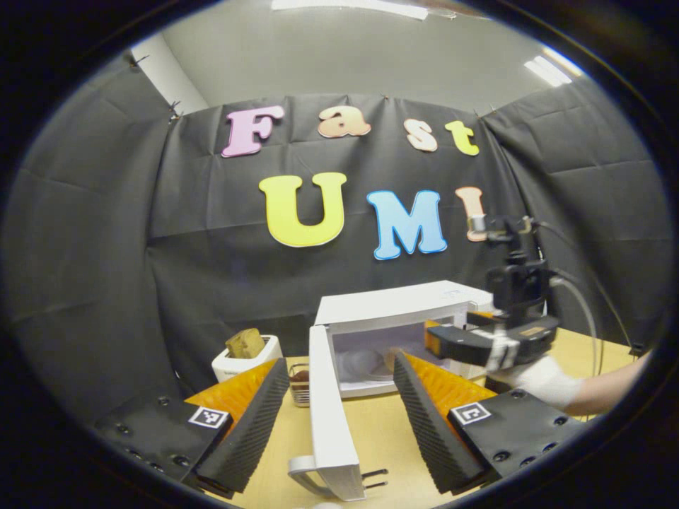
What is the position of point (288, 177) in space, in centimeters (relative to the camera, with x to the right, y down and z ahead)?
(-20.8, -36.0, 85.6)

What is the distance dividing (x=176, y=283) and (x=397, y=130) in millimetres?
1306

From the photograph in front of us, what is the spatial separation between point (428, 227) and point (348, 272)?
429 mm

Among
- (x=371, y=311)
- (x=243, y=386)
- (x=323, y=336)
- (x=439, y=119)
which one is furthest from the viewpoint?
(x=439, y=119)

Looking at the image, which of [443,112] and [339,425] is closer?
[339,425]

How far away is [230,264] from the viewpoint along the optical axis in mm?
768

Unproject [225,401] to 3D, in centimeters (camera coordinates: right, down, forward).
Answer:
(-5.6, 8.2, 7.7)

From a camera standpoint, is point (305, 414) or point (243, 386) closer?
point (243, 386)

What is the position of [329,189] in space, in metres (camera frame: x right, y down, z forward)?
(-0.039, -0.305, 0.889)

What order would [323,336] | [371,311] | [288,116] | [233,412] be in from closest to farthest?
1. [233,412]
2. [323,336]
3. [371,311]
4. [288,116]

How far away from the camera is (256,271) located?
2.593 feet

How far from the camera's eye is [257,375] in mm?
113

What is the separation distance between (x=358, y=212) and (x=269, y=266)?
1.405ft

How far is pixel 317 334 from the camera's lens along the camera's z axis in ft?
1.283

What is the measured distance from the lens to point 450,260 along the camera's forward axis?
3.116ft

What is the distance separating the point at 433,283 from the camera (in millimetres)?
693

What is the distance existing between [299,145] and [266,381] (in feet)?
3.389

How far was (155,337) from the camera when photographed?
1.905 ft

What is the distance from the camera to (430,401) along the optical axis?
0.079m

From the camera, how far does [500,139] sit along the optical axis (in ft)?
3.412

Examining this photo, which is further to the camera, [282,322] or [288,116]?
[288,116]

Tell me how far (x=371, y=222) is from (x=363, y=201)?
0.358 ft

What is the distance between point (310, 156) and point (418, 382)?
999 mm
